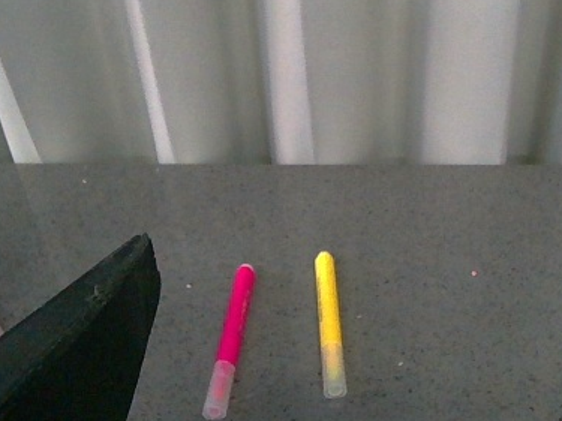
So is the pink pen left of the fingers, or right of them? Answer in a sentence.
=> Compared with the jaws, the pink pen is off to the left.
Up or down, and how much, to bring the fingers in line with the pink pen in the wrist camera picture? Answer in a sentence.
=> In end-effector coordinates, the vertical delta from the gripper's pointing axis to the pink pen is 28.6 cm down.
